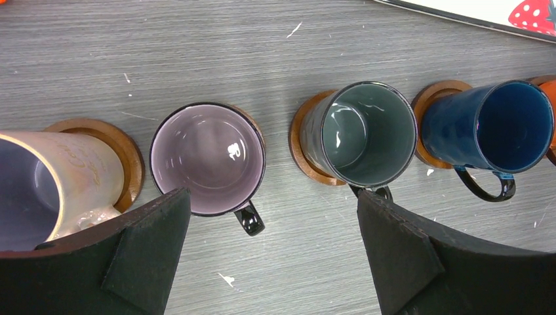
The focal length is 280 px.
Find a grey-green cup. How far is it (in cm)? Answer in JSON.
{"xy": [358, 137], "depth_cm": 32.6}
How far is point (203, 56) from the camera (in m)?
0.301
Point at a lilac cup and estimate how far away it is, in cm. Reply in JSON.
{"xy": [207, 147], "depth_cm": 30.1}
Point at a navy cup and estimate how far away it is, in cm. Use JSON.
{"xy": [487, 126], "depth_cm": 33.2}
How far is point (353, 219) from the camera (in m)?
0.344
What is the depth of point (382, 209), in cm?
11.5
